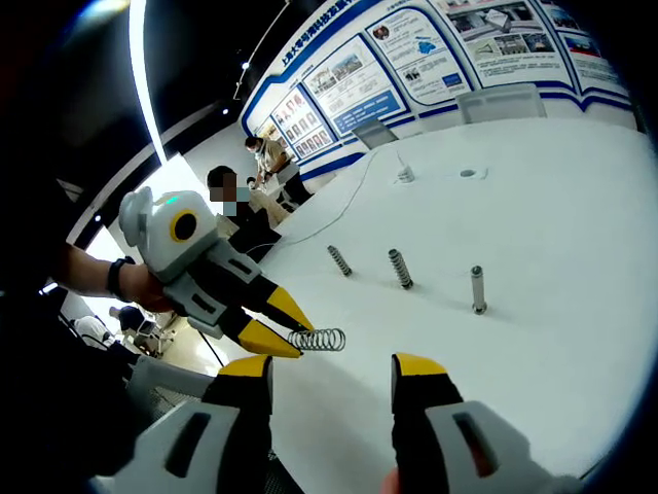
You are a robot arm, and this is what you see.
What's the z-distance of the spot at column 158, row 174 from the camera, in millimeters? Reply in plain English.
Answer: From the viewpoint of this photo, the spot at column 158, row 174 is 3120 mm away.
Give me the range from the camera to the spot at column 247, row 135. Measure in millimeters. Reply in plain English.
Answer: The estimated depth of the spot at column 247, row 135 from the camera is 4193 mm.
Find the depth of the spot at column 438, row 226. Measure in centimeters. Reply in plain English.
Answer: The distance from the camera to the spot at column 438, row 226 is 32.5 cm.
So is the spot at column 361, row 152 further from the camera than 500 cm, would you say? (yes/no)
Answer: no
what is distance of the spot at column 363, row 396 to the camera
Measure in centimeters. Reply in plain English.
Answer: Relative to the camera, the spot at column 363, row 396 sits at a depth of 18.2 cm.
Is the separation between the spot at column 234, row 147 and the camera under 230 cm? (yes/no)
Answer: no
